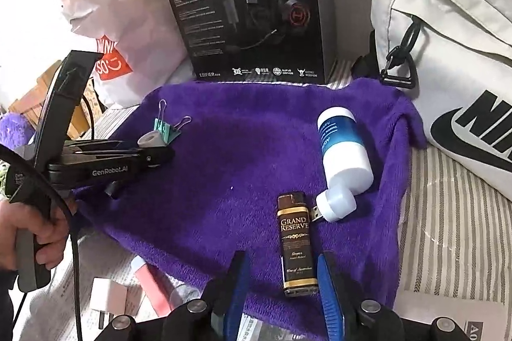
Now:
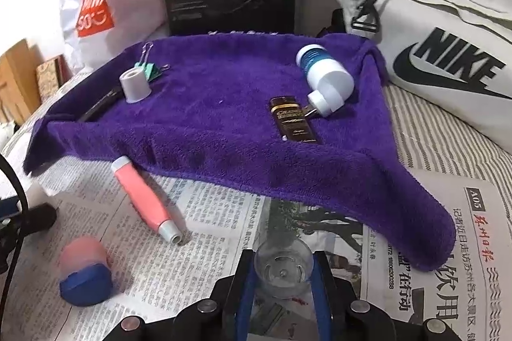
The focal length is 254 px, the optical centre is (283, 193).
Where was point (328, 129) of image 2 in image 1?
[335, 240]
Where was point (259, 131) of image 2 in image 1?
[262, 237]
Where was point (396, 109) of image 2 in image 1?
[427, 191]
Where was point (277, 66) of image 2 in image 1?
[299, 126]
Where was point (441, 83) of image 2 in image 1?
[485, 159]
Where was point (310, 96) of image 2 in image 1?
[318, 200]
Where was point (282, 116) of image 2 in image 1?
[285, 228]
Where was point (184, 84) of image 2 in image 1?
[199, 156]
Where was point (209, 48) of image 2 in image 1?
[227, 101]
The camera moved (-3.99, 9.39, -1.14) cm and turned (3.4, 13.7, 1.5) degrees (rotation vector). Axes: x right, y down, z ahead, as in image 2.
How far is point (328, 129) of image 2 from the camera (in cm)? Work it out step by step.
Same point in image 1: (335, 240)
Lens distortion: small
Corrected for the turn = (335, 240) rotated by (-3.4, -13.7, -1.5) degrees = (275, 254)
Disparity in y = 254 - 129 = 125 px
Pixels from centre = 254 - 193 = 61 px
Depth = (focal length * move down - pixels from centre * move ahead) / disparity = (254 * 9.39 - 61 * (-1.14)) / 125 = (2385.06 - (-69.54)) / 125 = 2454.6 / 125 = 19.6 cm
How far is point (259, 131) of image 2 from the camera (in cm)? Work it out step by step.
Same point in image 1: (262, 237)
Lens distortion: small
Corrected for the turn = (262, 237) rotated by (-3.4, -13.7, -1.5) degrees = (199, 257)
Disparity in y = 257 - 131 = 126 px
Pixels from centre = 257 - 193 = 64 px
Depth = (focal length * move down - pixels from centre * move ahead) / disparity = (254 * 9.39 - 64 * (-1.14)) / 126 = (2385.06 - (-72.96)) / 126 = 2458.02 / 126 = 19.5 cm
